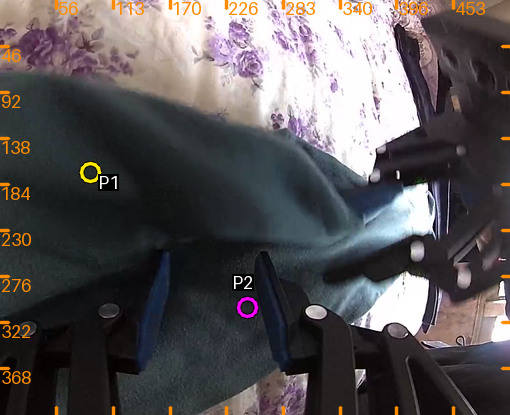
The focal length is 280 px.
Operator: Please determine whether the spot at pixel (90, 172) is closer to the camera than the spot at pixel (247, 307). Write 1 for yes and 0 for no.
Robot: 1
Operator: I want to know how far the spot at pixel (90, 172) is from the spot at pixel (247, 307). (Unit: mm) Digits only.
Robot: 86
